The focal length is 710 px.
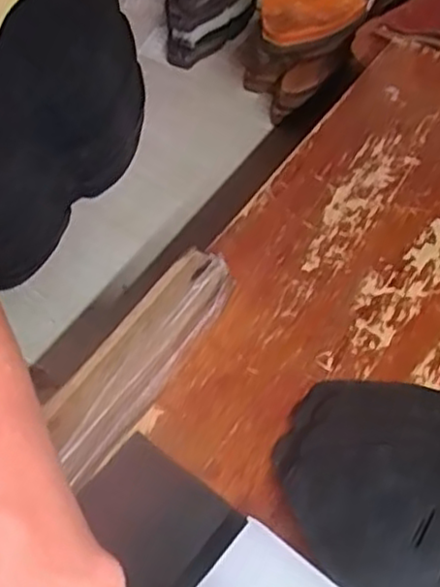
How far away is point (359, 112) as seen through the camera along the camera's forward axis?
54.7cm

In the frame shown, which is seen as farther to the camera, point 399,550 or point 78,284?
point 78,284

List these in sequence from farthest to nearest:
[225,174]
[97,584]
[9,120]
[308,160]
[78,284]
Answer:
[225,174] → [78,284] → [9,120] → [308,160] → [97,584]

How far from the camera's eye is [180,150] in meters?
0.816

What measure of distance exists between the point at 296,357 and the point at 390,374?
58 millimetres

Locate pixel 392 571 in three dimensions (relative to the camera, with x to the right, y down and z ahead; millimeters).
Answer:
(85, 138, 343)

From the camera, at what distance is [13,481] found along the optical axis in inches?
11.55

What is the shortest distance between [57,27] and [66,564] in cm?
54.1

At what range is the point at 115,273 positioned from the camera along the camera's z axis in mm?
695

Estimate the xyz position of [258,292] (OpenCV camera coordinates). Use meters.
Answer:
(0.026, 0.000, 0.469)

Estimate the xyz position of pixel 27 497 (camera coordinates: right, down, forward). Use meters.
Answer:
(-0.080, 0.085, 0.292)

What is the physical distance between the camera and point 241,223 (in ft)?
1.638

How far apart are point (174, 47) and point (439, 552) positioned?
0.660 metres

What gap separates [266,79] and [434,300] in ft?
1.474

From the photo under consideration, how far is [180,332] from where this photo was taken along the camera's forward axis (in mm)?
427

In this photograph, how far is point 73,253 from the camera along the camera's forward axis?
70.8 centimetres

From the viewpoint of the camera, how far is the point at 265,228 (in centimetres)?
49.4

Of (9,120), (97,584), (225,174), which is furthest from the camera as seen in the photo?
(225,174)

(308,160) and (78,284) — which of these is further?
(78,284)

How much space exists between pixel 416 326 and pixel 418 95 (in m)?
0.203

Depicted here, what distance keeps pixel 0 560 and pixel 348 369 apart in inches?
9.40

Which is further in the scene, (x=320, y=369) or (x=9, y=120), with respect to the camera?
(x=9, y=120)

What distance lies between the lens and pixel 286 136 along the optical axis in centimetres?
81.2
